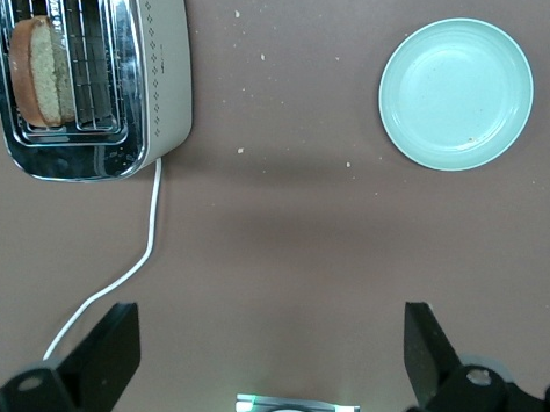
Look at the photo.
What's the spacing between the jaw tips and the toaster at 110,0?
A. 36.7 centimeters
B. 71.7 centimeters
A

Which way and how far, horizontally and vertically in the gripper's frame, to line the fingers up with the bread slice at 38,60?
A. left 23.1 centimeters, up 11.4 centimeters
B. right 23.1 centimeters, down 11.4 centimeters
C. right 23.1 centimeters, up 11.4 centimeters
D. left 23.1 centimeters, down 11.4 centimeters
A

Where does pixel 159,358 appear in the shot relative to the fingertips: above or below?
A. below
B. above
A

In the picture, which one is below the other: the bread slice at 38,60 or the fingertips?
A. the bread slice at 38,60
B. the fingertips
B

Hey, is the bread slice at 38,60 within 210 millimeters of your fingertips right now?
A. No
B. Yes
A

